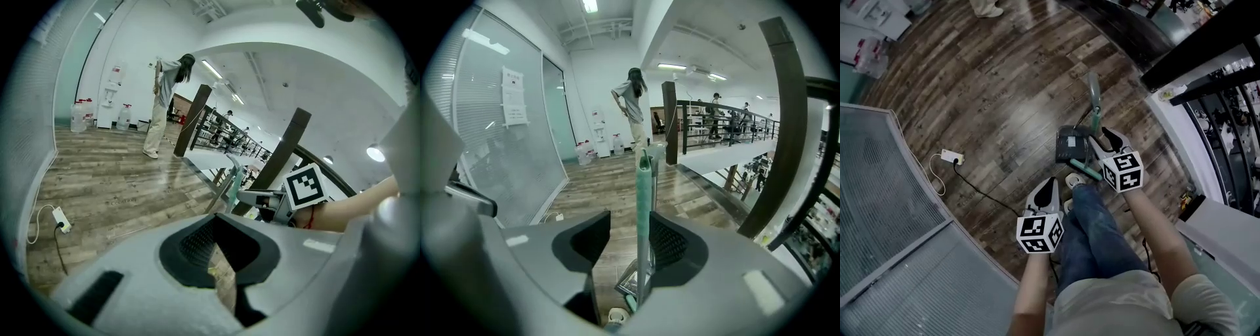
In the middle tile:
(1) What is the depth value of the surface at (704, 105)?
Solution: 1.34 m.
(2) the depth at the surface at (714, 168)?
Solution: 1.71 m.
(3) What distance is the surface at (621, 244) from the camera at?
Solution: 0.58 m.
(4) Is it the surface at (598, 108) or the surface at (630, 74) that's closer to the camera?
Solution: The surface at (630, 74).
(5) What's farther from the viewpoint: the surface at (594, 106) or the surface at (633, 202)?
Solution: The surface at (594, 106).
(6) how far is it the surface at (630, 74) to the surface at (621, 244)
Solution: 1.88 m.
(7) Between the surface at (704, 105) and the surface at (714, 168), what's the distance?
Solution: 1.27 m.
